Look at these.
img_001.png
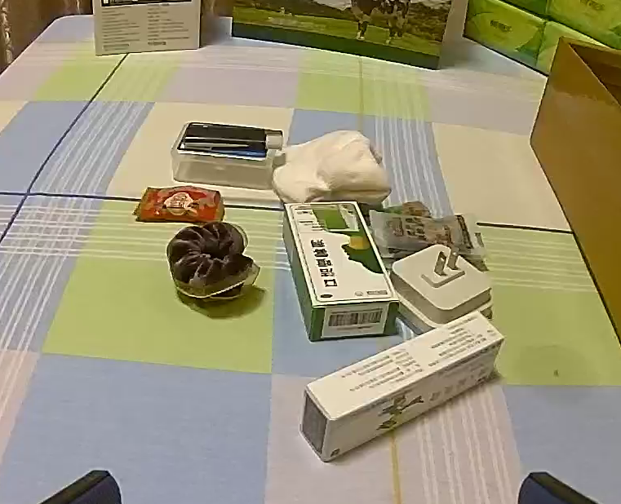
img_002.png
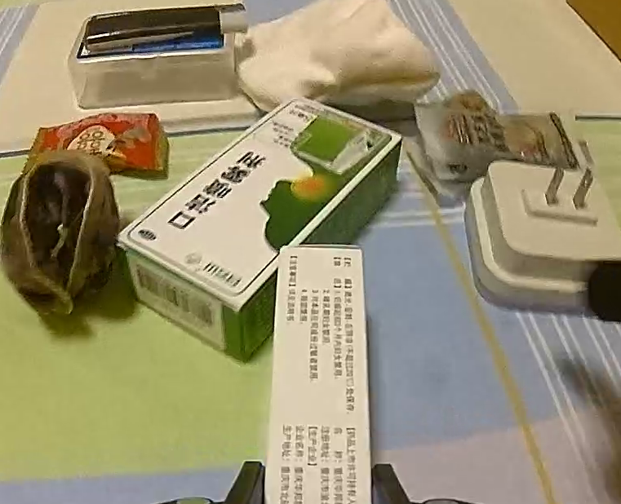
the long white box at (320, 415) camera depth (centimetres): 14.7
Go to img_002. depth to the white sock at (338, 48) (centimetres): 27.2
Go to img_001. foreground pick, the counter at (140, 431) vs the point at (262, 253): counter at (140, 431)
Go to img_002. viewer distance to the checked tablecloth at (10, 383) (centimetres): 19.3
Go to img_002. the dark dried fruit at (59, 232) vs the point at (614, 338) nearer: dark dried fruit at (59, 232)
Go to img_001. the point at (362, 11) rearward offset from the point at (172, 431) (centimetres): 39.6
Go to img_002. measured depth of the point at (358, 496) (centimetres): 13.2
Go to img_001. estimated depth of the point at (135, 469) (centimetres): 29.7
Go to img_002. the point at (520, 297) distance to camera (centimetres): 22.5
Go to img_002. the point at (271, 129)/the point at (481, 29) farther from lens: point at (481, 29)
